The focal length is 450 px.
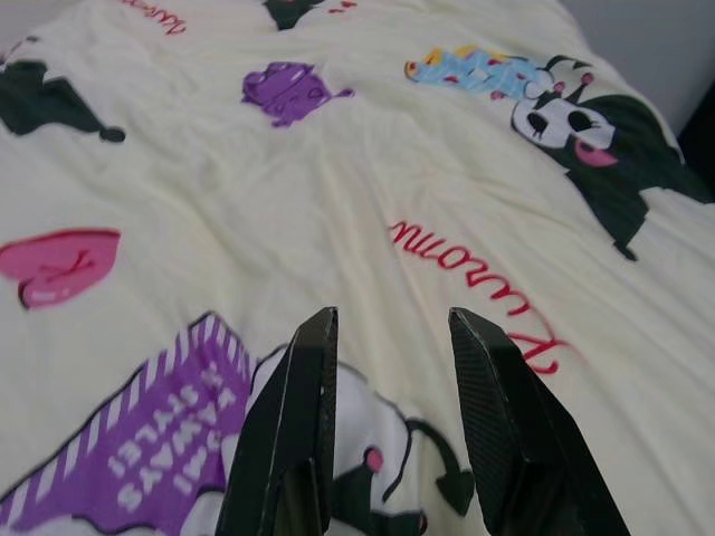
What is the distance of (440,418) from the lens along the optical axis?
0.222 meters

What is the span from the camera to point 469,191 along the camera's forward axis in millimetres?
341

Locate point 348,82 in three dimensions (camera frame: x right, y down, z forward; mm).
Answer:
(-11, -185, 456)

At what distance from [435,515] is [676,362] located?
17.1cm

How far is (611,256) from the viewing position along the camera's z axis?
0.301 metres

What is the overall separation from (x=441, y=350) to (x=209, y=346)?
4.93 inches

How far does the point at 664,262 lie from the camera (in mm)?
309

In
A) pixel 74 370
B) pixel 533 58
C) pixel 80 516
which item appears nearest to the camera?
pixel 80 516

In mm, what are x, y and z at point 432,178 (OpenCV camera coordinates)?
(57, -67, 353)

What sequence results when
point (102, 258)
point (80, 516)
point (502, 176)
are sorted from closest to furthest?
1. point (80, 516)
2. point (102, 258)
3. point (502, 176)

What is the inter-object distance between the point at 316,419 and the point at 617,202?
1.101 ft

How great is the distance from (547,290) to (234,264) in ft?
0.641

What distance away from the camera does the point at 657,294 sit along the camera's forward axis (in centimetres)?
29.2

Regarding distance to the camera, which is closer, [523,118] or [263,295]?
[263,295]

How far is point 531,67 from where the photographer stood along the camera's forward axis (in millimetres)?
450

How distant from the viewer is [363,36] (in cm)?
52.4

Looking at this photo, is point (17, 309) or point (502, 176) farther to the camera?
point (502, 176)

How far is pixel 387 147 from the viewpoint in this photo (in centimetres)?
38.1

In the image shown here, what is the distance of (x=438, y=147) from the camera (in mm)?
377

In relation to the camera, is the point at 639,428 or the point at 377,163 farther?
the point at 377,163

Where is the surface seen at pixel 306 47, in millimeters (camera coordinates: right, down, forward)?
(-60, -247, 512)

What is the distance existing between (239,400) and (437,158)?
246 millimetres

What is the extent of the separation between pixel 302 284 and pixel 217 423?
94 millimetres
